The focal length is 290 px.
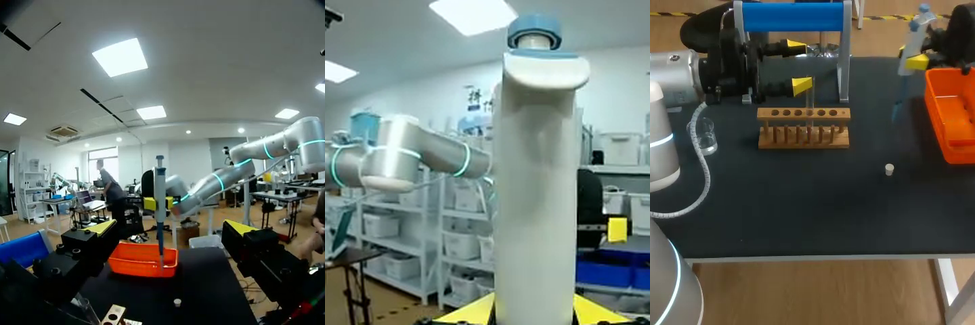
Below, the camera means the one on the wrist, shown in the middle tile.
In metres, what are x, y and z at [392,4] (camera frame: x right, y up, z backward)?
(-0.871, 1.364, -2.112)

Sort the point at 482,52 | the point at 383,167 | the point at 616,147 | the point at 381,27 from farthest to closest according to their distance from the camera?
the point at 482,52
the point at 381,27
the point at 616,147
the point at 383,167

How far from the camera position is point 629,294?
74.65 inches

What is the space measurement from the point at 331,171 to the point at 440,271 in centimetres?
201.5

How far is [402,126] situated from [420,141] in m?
0.06

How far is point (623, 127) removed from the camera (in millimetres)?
2306

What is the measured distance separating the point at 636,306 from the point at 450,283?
1.77 m

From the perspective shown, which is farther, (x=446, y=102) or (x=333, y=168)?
(x=446, y=102)

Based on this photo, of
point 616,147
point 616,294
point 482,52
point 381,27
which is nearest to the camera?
point 616,147

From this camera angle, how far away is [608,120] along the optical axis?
2.39 metres

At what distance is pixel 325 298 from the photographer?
230.7 centimetres

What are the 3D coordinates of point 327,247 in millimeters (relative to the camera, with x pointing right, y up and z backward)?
(-837, -396, -1250)

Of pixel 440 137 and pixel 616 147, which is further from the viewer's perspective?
pixel 616 147

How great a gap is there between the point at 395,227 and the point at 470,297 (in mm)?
1395

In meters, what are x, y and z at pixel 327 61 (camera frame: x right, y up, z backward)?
(-2.114, 1.331, -3.124)

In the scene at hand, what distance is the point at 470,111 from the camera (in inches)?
124.69

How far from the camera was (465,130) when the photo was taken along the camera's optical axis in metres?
3.15

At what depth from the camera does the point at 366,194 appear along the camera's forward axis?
321.2cm

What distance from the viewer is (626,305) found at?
6.015 feet

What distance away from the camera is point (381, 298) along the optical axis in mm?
2538

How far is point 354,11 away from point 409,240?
8.468ft

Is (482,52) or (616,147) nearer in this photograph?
(616,147)

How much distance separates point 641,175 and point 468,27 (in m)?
1.98
